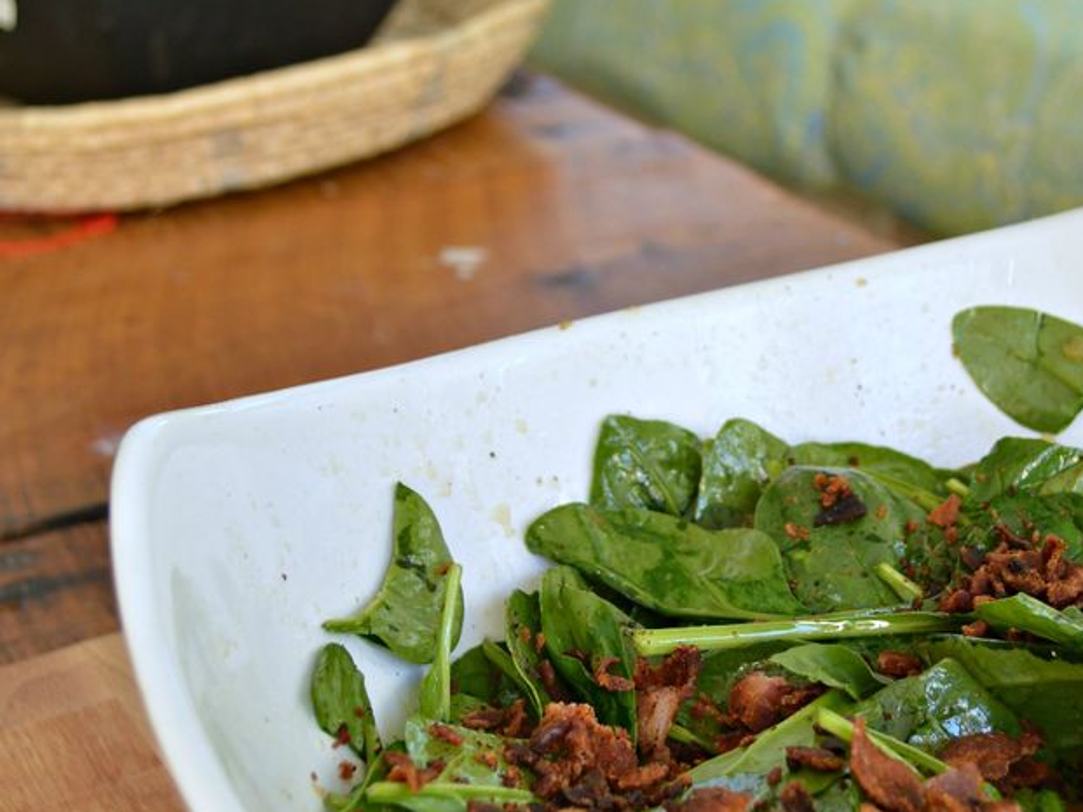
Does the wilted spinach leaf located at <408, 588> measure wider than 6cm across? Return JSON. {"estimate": false}
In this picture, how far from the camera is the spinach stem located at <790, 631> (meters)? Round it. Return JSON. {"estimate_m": 0.59}
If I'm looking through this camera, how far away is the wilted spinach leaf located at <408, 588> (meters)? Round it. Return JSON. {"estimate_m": 0.61}
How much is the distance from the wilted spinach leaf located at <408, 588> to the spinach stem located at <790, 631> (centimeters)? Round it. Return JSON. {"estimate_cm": 9}
